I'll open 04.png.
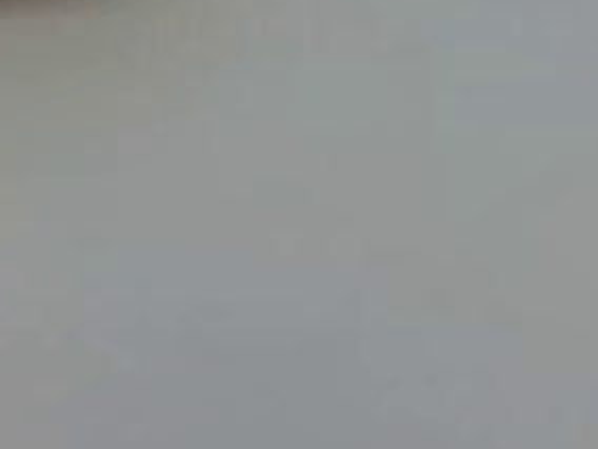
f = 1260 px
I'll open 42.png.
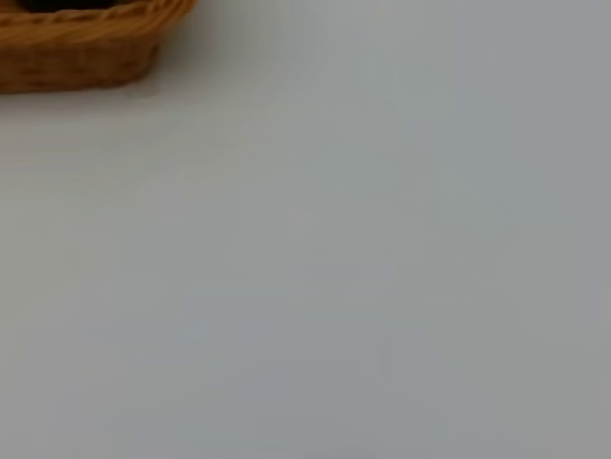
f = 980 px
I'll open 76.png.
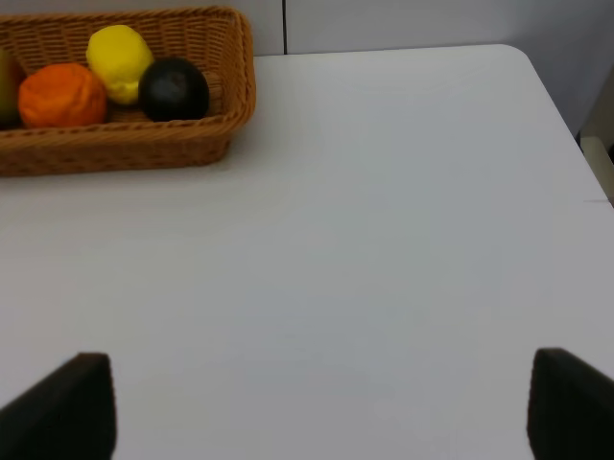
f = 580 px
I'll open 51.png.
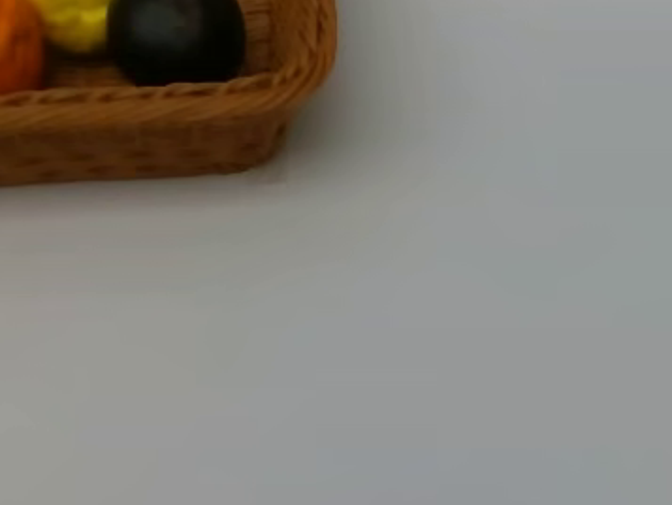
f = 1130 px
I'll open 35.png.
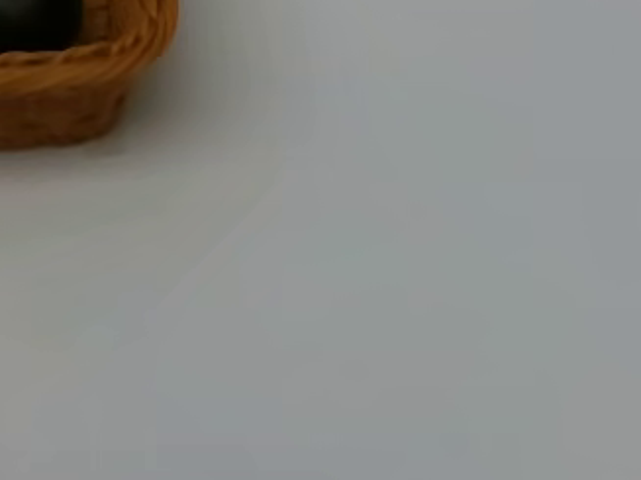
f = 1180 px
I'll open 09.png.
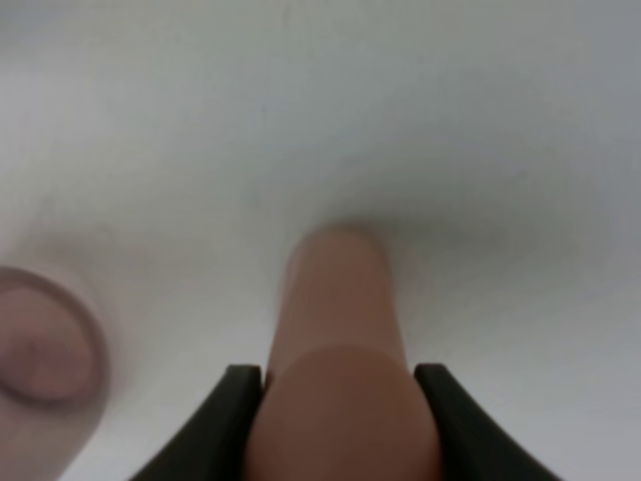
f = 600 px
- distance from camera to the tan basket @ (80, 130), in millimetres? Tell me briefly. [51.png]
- Around 493 mm.
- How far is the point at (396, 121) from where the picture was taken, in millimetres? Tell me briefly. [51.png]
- Depth: 561 mm.
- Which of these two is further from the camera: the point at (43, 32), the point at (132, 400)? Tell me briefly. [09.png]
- The point at (132, 400) lies farther out.
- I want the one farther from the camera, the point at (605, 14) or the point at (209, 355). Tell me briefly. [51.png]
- The point at (605, 14) is the farther one.
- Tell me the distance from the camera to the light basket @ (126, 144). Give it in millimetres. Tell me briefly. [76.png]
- Around 475 mm.
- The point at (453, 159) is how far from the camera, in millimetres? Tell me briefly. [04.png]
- The camera is 469 mm from the point at (453, 159).
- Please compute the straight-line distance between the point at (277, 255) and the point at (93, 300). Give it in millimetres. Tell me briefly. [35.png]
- Roughly 78 mm in a straight line.
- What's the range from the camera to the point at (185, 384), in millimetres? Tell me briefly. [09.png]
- 187 mm.
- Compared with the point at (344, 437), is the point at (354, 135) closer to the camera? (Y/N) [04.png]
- N
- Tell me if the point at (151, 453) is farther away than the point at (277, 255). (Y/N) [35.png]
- N
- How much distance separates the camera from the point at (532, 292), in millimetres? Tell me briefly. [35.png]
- Looks like 476 mm.
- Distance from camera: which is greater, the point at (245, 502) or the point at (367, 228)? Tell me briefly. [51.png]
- That's the point at (367, 228).
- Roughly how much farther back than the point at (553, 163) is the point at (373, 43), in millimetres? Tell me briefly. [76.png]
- That's about 119 mm.
